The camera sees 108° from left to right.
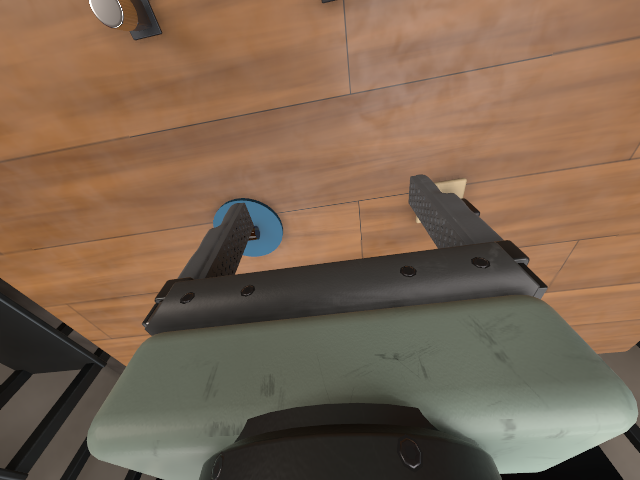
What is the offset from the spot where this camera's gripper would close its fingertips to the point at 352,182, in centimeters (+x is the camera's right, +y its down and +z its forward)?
(4.2, -5.7, 17.5)

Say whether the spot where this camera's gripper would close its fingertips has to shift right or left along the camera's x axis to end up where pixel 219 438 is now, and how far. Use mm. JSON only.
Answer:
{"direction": "left", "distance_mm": 25}

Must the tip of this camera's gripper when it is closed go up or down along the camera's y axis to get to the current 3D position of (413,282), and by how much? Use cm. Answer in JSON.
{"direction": "down", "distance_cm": 3.8}

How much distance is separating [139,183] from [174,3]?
0.718 feet

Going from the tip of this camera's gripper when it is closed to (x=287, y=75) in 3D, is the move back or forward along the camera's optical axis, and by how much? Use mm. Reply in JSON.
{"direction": "forward", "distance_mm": 98}

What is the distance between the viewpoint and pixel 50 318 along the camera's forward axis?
172.1cm

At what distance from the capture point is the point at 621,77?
0.263 meters

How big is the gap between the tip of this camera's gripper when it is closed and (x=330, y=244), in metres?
0.246

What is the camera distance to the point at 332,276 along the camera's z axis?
0.074 metres

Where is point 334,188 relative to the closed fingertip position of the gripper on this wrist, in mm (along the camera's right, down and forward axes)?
(17, -49, 180)

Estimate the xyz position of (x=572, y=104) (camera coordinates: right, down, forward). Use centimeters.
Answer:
(30.2, -16.2, 27.9)

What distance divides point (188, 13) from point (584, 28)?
40.0cm

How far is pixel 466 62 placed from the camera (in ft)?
0.834

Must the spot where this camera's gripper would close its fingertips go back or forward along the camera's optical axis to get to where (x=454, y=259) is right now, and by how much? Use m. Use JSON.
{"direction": "back", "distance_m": 0.091}

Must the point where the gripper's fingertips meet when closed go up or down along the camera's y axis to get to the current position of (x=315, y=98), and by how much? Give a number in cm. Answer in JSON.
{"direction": "up", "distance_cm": 14.0}

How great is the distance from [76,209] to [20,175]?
0.070m

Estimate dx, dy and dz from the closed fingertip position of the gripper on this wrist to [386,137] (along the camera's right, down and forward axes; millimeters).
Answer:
(81, -106, 138)

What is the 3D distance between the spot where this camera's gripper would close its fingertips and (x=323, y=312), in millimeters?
107

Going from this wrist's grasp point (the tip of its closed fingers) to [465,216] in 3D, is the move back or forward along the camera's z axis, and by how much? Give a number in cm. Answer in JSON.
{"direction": "back", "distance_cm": 5.5}

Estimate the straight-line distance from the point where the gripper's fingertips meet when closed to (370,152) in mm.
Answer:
186
